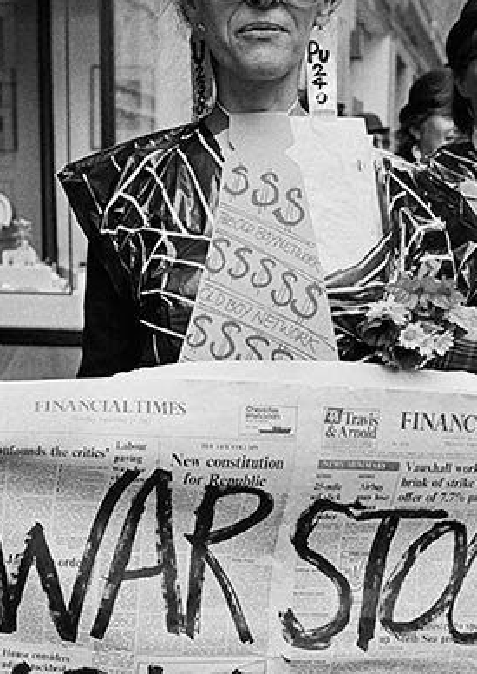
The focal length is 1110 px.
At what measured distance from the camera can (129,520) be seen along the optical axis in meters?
1.33

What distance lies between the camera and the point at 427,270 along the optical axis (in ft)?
4.78

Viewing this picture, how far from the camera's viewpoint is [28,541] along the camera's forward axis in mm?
1325

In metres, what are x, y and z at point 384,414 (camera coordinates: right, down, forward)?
(0.17, 0.09, 1.29)

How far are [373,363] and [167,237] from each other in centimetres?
34

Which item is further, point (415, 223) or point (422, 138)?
point (422, 138)

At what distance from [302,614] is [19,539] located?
14.0 inches

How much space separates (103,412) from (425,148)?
3011mm

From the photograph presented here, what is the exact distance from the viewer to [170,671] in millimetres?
1340

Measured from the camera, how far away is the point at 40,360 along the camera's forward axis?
4618mm

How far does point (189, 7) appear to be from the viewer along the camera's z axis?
1.59m

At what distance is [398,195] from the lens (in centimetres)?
152

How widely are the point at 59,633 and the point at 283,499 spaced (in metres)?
0.32

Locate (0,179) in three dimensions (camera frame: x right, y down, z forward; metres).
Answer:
(-1.04, -0.68, 4.92)

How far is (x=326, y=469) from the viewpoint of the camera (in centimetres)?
129

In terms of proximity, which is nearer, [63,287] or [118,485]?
[118,485]

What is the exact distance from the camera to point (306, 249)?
146cm

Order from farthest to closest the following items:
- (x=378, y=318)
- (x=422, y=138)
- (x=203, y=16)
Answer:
(x=422, y=138) > (x=203, y=16) > (x=378, y=318)

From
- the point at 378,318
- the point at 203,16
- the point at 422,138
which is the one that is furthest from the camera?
the point at 422,138

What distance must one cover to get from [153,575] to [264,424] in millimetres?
241

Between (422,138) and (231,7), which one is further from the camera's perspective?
(422,138)

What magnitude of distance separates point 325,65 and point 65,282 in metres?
3.24

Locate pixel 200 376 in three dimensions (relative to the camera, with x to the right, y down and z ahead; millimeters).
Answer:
(-44, 45, 1268)
